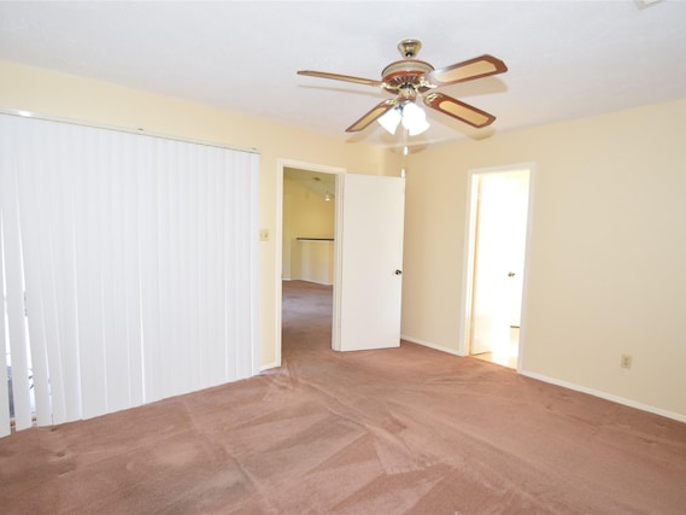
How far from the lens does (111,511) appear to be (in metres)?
1.83

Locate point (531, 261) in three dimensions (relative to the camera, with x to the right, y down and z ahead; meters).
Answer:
(1.81, 0.04, 3.49)

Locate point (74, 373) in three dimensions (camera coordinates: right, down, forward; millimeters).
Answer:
(-1869, 807, 2668)

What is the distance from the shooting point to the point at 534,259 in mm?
3468

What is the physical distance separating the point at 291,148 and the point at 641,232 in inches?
123

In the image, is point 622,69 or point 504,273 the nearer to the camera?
point 622,69

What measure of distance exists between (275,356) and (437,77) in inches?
118

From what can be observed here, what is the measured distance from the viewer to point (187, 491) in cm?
197

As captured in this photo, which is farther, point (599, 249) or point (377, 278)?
point (377, 278)

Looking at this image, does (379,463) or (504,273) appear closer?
(379,463)

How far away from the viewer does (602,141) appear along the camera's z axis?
2.99 m

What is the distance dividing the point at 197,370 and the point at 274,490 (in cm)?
154

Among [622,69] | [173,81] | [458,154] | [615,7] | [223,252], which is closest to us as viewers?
[615,7]

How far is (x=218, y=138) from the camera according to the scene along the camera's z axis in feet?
10.6

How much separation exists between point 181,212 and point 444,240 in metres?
2.76

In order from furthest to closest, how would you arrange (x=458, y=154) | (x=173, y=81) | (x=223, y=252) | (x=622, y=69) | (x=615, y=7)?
(x=458, y=154), (x=223, y=252), (x=173, y=81), (x=622, y=69), (x=615, y=7)

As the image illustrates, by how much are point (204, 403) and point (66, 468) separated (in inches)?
36.9

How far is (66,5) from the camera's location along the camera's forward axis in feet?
5.79

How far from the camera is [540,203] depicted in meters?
3.41

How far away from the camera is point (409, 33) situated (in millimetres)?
1845

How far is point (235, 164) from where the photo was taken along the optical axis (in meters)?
3.30

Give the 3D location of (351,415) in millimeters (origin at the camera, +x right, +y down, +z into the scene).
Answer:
(65, 1166, 2740)

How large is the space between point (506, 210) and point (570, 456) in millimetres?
2793
